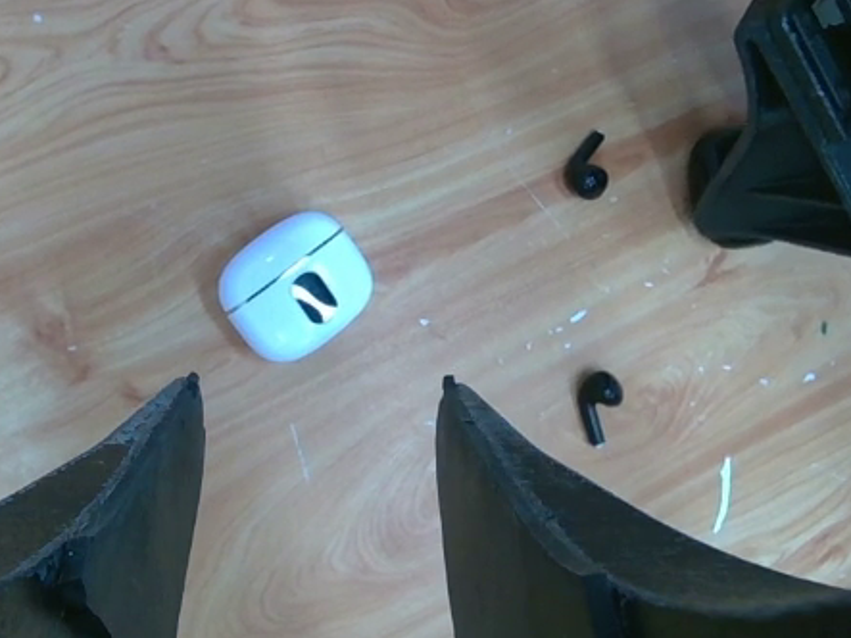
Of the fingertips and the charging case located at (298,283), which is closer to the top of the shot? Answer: The charging case located at (298,283).
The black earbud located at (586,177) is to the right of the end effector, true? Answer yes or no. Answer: Yes.
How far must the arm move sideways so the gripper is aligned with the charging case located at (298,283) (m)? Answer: 0.009 meters left.
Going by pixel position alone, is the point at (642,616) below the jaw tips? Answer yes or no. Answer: Yes.
